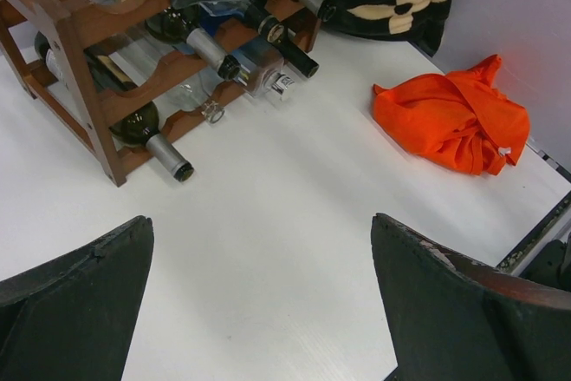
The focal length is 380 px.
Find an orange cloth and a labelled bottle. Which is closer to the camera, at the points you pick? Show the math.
Orange cloth: at (452, 121), depth ≈ 57.2 cm
Labelled bottle: at (174, 27), depth ≈ 44.0 cm
Comparison: 44.0 < 57.2
Answer: labelled bottle
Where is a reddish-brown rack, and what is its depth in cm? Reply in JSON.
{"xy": [77, 22], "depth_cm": 29.4}
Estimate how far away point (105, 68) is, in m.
0.481
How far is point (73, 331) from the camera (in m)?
0.087
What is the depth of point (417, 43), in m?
0.764
